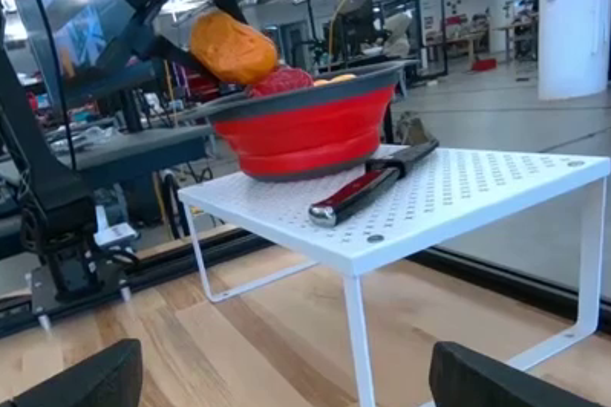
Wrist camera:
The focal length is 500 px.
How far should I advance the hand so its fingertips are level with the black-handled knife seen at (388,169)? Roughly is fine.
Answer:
approximately 11 in
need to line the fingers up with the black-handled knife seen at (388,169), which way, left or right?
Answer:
right
